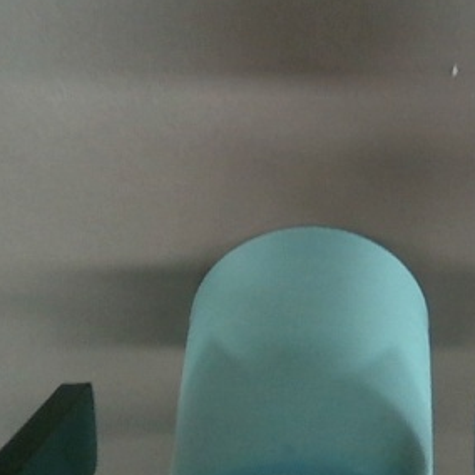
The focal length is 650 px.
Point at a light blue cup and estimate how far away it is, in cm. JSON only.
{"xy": [303, 459], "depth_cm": 12.0}
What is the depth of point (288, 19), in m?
0.170
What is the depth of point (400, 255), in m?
0.196
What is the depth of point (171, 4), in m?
0.168
